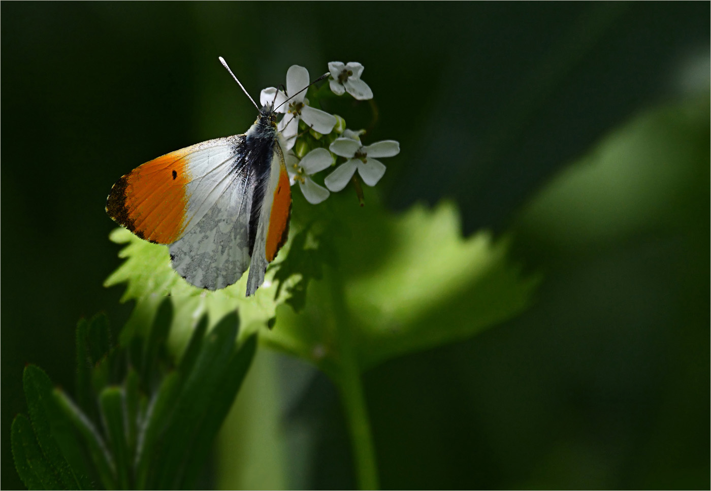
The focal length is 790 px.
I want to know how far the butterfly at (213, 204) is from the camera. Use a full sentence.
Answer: The range from the camera to the butterfly at (213, 204) is 10.5 centimetres.
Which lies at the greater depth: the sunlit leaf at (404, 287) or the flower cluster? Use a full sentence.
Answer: As for the sunlit leaf at (404, 287) and the flower cluster, the farther away is the sunlit leaf.
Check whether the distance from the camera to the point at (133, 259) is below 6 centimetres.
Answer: no
